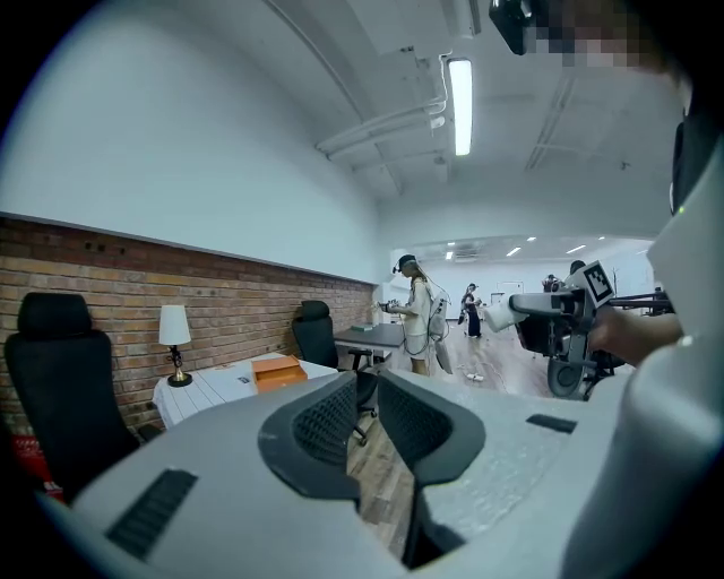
Camera-to-surface at <500, 277> range, in m? Use a full sentence.
Answer: The surface at <500, 277> appears at a camera distance of 4.73 m.
In the actual world, the surface at <342, 249> is how far from the surface at <330, 145>, in m? Use a full sentence.
Answer: From the surface at <342, 249> to the surface at <330, 145> it is 1.18 m.
What depth does the camera see the surface at <250, 307> at, in m? Use a full sentence.
Answer: Seen from the camera, the surface at <250, 307> lies at a depth of 1.08 m.
